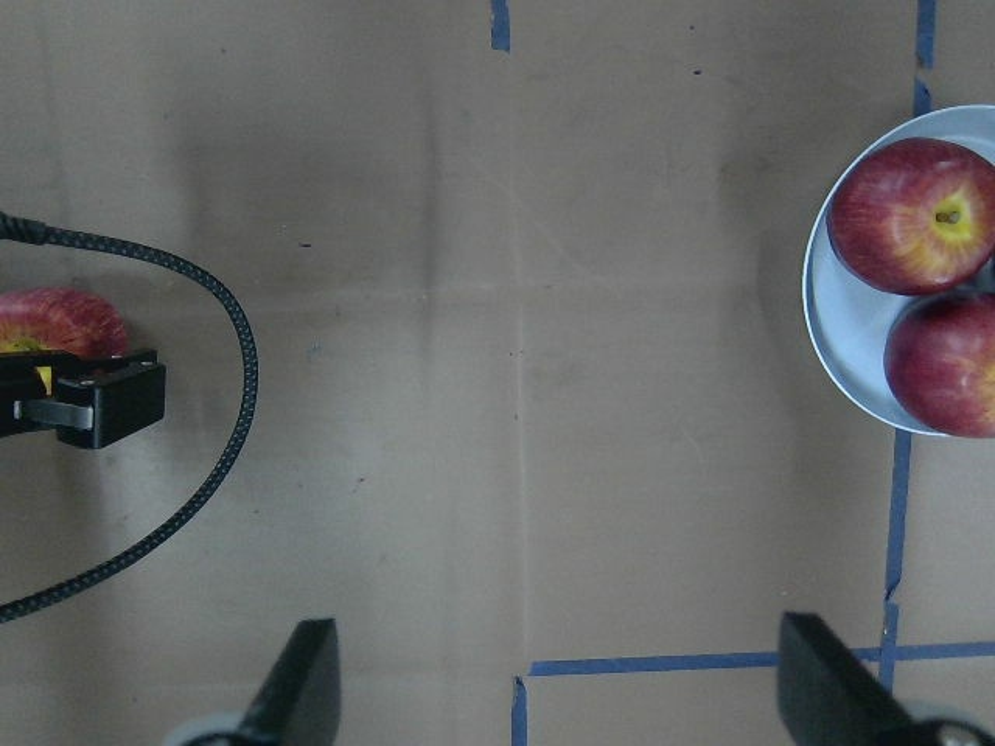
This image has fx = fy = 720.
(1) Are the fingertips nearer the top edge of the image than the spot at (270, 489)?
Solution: No
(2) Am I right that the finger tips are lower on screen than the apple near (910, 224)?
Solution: Yes
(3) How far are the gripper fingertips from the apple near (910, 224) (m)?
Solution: 0.292 metres
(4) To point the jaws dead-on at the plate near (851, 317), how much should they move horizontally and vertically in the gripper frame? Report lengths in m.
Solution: Right by 0.188 metres, then up by 0.064 metres
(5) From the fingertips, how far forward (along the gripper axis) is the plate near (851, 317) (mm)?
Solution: 267 millimetres
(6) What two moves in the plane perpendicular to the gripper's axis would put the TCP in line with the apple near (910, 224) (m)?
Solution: Right by 0.183 metres, then up by 0.110 metres
